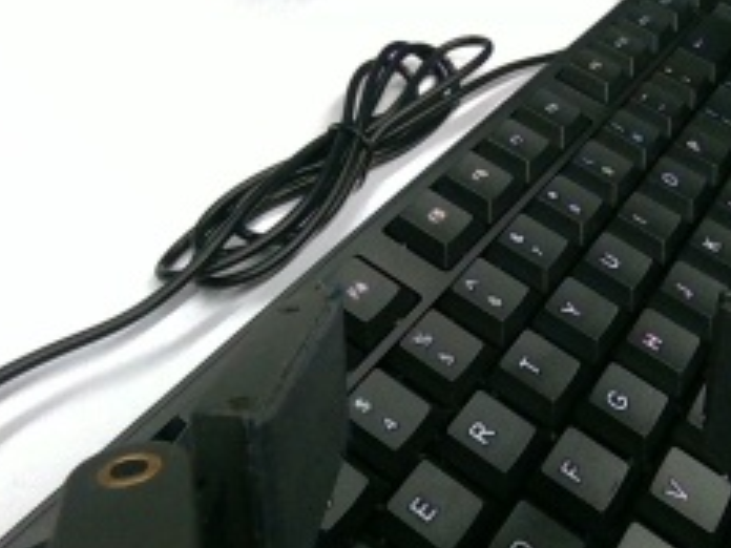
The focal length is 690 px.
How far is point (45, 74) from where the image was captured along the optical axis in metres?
0.231

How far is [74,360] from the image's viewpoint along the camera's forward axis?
0.544ft

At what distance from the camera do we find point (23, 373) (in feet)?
0.509

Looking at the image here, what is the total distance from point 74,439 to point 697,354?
13.7cm

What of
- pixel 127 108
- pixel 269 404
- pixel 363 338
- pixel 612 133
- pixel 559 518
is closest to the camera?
pixel 269 404

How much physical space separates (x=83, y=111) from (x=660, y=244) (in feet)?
0.564

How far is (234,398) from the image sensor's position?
0.073 m

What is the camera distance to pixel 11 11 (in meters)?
0.253

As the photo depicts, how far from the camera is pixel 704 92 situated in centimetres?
20.9

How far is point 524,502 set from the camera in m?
0.123

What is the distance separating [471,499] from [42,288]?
0.386ft

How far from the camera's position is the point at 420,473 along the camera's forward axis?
12.6 cm

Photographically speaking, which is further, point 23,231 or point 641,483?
point 23,231

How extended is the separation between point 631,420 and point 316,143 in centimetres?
11.6

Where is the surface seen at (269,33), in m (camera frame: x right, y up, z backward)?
(-0.032, 0.085, -0.251)

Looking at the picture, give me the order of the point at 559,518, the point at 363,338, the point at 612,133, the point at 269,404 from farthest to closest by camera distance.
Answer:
1. the point at 612,133
2. the point at 363,338
3. the point at 559,518
4. the point at 269,404

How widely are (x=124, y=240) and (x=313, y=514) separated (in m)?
0.125

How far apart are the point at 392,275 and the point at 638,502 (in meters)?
0.072

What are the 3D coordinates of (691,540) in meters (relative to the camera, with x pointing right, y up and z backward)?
(0.062, -0.051, -0.122)

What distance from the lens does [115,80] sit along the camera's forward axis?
0.231 metres

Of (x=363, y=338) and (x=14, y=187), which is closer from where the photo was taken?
(x=363, y=338)

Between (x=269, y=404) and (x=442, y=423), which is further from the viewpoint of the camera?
(x=442, y=423)

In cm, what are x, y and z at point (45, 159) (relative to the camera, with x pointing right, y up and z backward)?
(-8.8, 3.2, -20.7)
